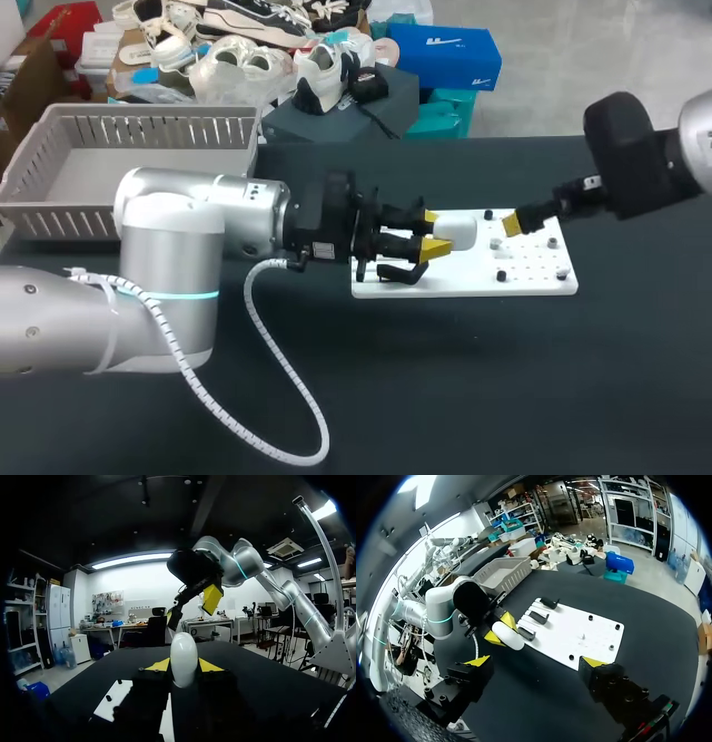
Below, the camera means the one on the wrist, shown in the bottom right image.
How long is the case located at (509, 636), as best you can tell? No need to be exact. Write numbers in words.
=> six centimetres
